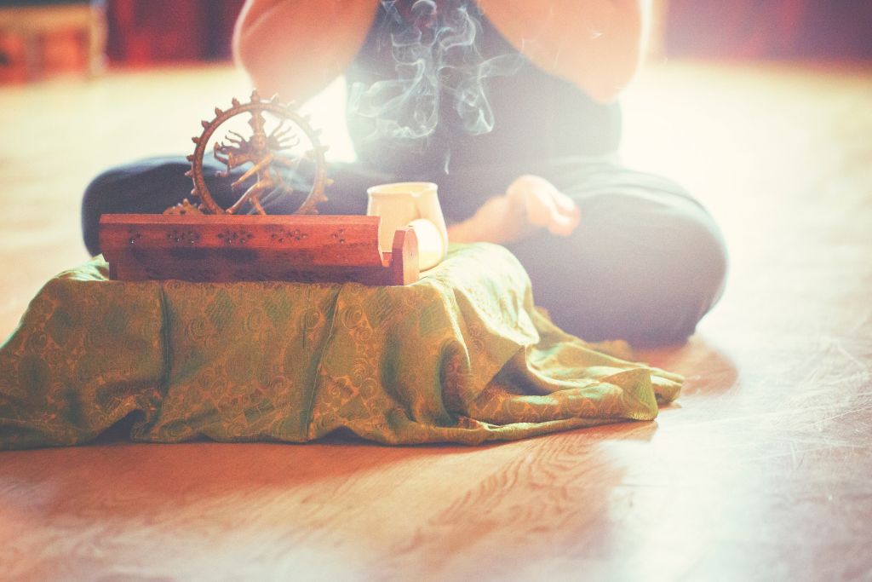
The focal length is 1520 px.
(1) is the cream ceramic cup thinner than 4 centimetres across
Solution: Nope.
(2) I want to know how far the brass nataraja statue is from the camera. Use centimetres.
Solution: 148 centimetres.
(3) The brass nataraja statue: how long, in centimetres?
Solution: 17 centimetres.
(4) From where this photo was taken, how far away is the dark pants, in centimetres?
Solution: 173 centimetres.
(5) Estimate depth: the cream ceramic cup. Use centimetres.
Solution: 152 centimetres.
